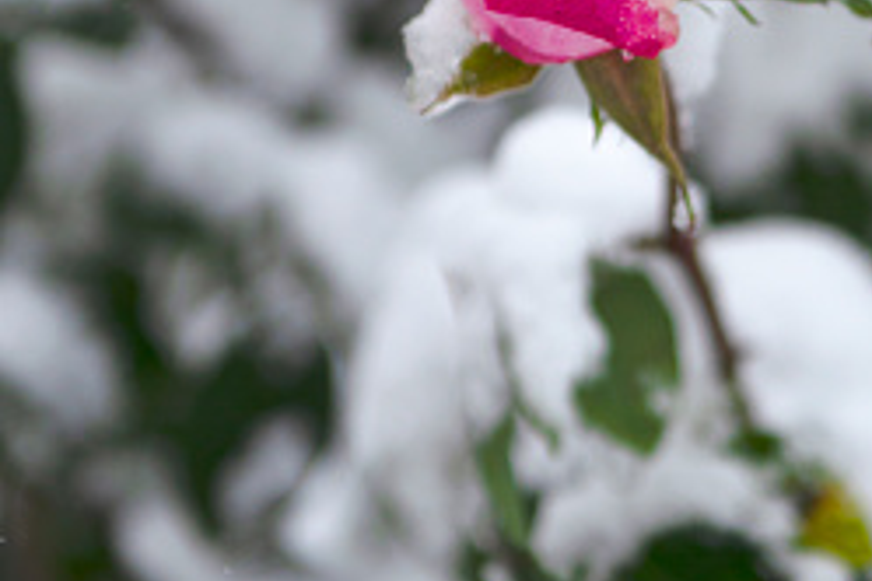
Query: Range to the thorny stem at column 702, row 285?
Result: About 17.0 inches.
